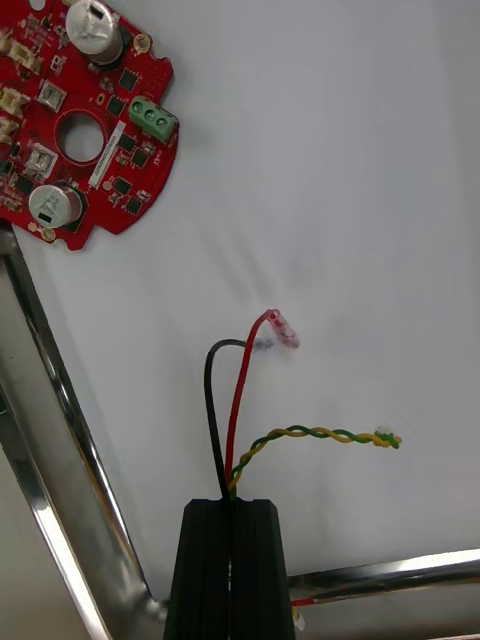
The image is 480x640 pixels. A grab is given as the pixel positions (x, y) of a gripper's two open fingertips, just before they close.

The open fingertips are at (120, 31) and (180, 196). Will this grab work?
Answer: No

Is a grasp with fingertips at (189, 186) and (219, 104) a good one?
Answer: No

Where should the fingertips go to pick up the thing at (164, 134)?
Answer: [[136, 161], [172, 79]]

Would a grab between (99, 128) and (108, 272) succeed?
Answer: No

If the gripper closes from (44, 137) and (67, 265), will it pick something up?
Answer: Yes

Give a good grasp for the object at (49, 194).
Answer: [[49, 155], [71, 250]]

